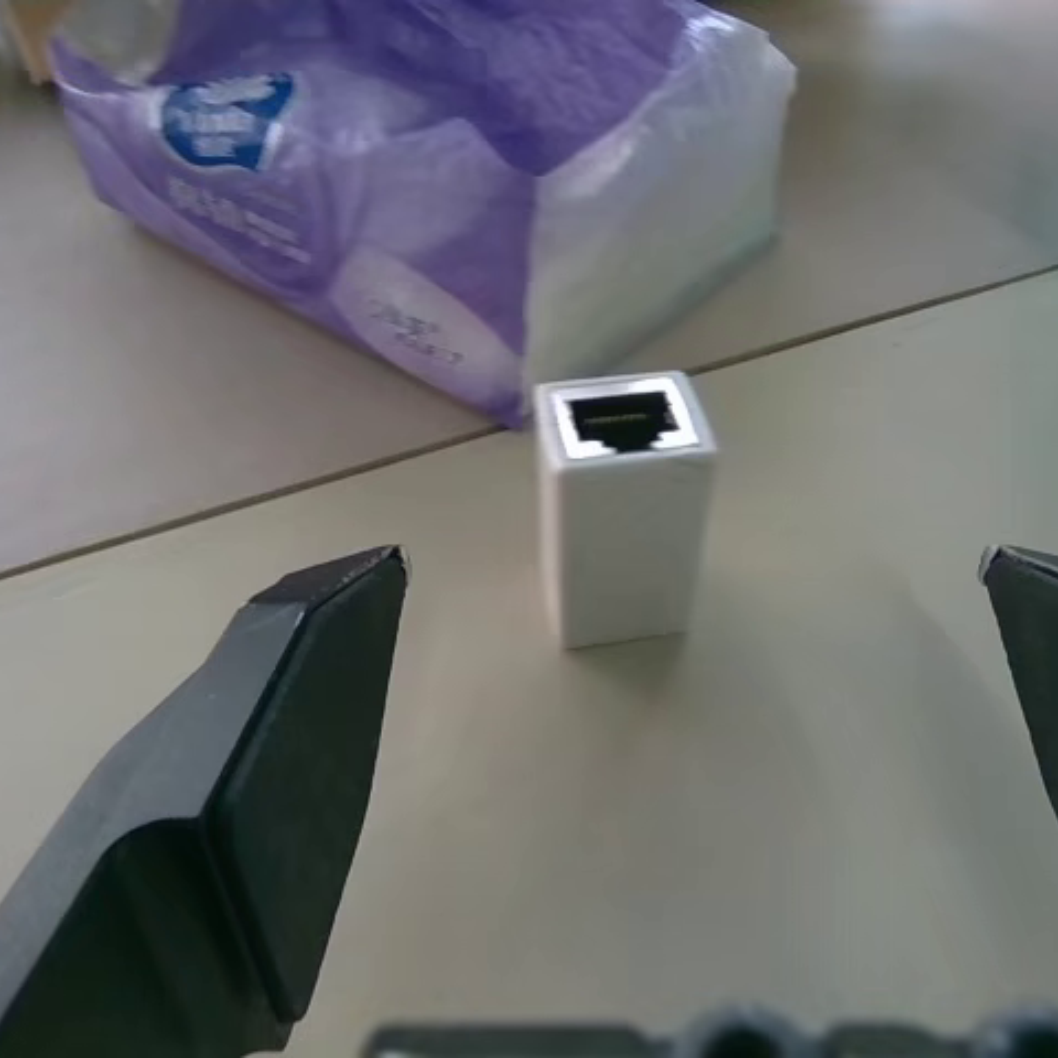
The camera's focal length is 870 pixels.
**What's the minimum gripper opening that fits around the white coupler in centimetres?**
About 2.2 cm across.

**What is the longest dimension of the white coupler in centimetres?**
I'd guess 3.7 cm.

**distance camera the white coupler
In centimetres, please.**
Its depth is about 11.1 cm.

